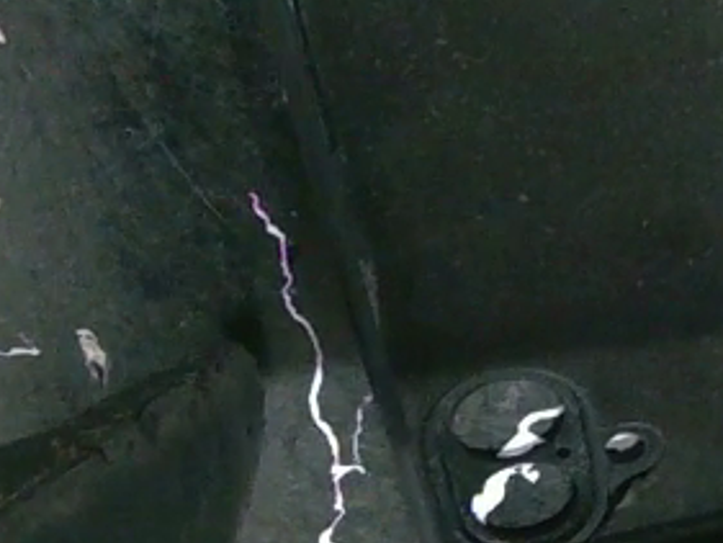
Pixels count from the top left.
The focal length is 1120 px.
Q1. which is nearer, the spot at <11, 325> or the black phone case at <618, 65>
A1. That would be the black phone case at <618, 65>.

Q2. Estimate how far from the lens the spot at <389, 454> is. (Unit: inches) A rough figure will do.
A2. I'd say 7 inches.

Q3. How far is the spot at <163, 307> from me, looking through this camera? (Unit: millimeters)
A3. I'd estimate 151 millimeters.

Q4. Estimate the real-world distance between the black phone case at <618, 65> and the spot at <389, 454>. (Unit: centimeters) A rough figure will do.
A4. It comes to 7 centimeters.

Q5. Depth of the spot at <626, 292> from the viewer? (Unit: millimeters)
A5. The depth is 151 millimeters.

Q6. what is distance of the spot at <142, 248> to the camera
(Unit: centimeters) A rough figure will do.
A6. Looks like 15 centimeters.

